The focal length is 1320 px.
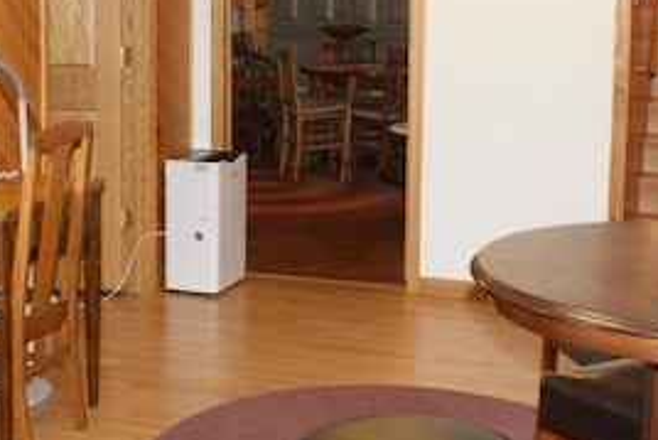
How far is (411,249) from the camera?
6.27 m

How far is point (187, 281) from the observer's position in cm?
616

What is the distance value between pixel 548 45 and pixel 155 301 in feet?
6.99

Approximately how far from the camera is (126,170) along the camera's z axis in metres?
6.06

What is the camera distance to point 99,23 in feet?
19.3

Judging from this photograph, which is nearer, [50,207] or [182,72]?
[50,207]

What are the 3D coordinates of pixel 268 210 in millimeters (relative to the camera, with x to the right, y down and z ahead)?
(-380, -64, 8293)

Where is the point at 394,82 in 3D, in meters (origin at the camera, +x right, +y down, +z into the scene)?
(0.46, -0.97, 9.27)

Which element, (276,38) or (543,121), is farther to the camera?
(276,38)

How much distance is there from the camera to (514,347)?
548cm

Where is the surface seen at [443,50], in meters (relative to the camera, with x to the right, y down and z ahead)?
(0.53, -0.79, 6.11)

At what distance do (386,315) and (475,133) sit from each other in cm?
95

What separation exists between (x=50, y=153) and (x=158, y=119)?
82.7 inches

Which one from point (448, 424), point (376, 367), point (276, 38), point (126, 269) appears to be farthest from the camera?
point (276, 38)

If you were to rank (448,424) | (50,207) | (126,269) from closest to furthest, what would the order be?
1. (448,424)
2. (50,207)
3. (126,269)

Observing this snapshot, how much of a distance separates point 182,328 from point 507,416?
160 centimetres

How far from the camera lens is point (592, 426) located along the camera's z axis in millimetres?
2786

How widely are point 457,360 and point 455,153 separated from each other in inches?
48.7

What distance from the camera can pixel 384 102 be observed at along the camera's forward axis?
9201 millimetres

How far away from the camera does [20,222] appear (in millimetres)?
3929

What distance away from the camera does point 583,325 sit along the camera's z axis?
2.08 m

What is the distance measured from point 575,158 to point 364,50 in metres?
4.73
